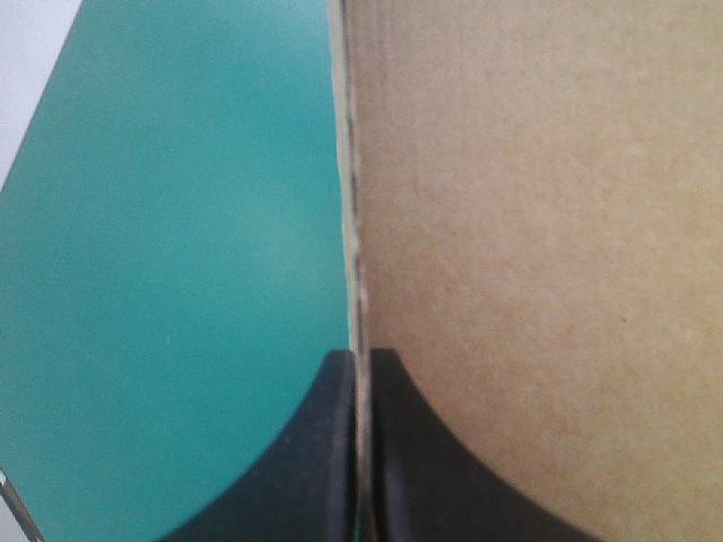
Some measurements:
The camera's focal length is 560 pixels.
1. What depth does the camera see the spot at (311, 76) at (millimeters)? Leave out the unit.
278
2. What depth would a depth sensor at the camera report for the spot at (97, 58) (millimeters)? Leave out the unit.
349
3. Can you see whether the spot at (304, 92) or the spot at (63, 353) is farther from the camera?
spot at (63, 353)
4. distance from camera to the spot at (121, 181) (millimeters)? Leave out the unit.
351
